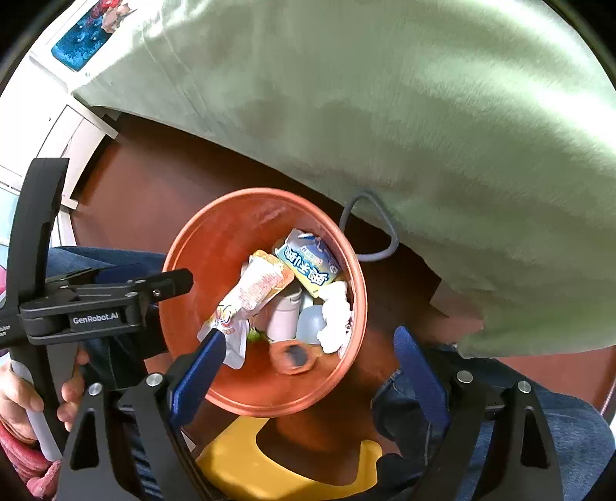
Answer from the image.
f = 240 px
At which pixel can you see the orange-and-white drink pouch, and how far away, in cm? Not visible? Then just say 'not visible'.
250,296, 26cm
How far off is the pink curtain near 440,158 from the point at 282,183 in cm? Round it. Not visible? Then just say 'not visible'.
not visible
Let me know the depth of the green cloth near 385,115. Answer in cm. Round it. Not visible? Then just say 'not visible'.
10cm
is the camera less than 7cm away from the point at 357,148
Nope
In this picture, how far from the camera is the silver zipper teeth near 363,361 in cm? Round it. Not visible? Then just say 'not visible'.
not visible
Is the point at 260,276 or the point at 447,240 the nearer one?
The point at 447,240
